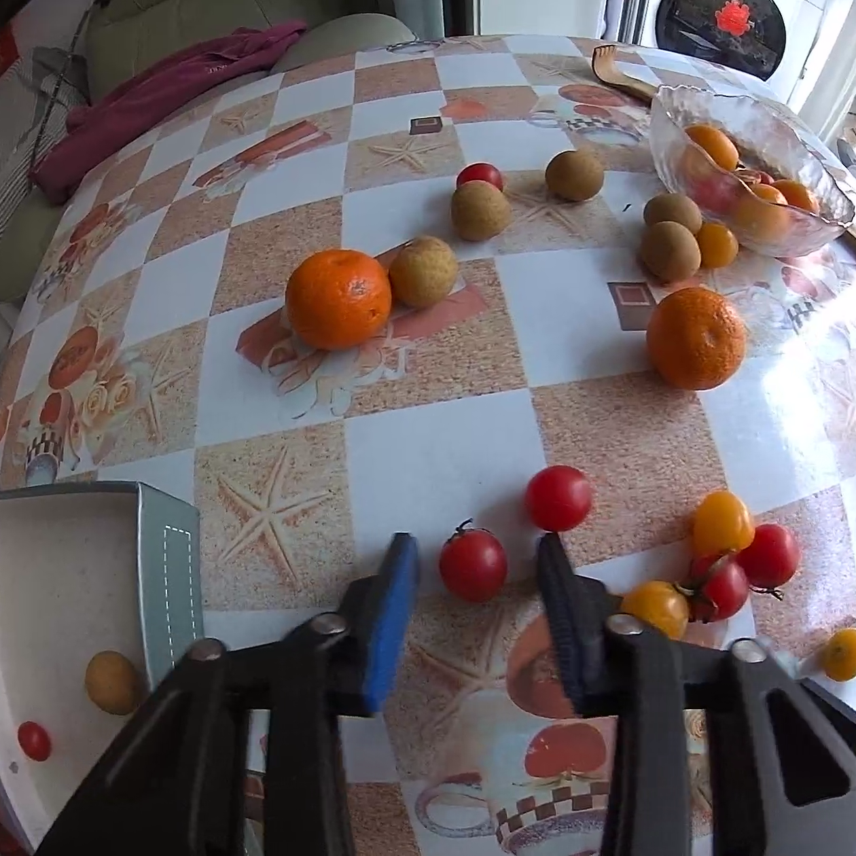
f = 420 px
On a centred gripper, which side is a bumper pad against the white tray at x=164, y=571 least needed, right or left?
Right
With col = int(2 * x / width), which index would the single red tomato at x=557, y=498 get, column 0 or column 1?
Column 1
